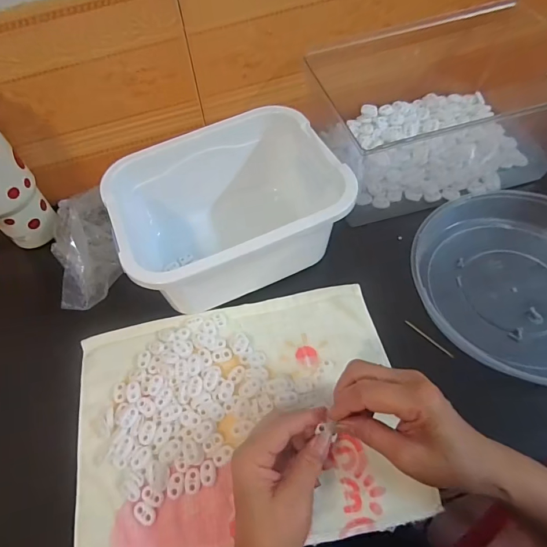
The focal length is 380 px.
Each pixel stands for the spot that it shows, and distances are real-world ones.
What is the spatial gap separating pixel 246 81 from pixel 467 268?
0.376m

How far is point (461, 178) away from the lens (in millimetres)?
540

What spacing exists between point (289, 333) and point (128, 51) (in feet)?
1.272

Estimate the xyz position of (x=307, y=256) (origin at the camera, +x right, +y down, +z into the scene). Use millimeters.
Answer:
(40, -21, 483)

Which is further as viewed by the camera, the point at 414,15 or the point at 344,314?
the point at 414,15

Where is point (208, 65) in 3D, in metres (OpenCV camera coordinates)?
(-0.087, -0.270, 0.481)

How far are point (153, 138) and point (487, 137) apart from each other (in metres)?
0.486

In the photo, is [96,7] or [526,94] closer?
[96,7]

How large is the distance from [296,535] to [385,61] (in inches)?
22.10

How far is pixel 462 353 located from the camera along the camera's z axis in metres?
0.416

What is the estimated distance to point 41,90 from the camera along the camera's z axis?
43.8cm

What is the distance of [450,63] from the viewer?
614 mm

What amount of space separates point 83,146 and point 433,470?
21.93 inches

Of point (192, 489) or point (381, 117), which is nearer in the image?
point (192, 489)

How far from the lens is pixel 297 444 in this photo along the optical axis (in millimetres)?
340

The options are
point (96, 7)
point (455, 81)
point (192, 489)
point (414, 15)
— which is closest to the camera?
point (192, 489)

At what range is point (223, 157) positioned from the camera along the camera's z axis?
0.493 meters

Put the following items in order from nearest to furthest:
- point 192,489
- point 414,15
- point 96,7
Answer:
1. point 192,489
2. point 96,7
3. point 414,15

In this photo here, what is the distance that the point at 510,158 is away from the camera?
22.05 inches

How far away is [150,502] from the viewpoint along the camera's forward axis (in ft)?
1.132

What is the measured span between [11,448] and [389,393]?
4.064 feet

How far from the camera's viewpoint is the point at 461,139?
22.03 inches

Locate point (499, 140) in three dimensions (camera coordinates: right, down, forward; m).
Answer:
(0.319, -0.191, 0.573)
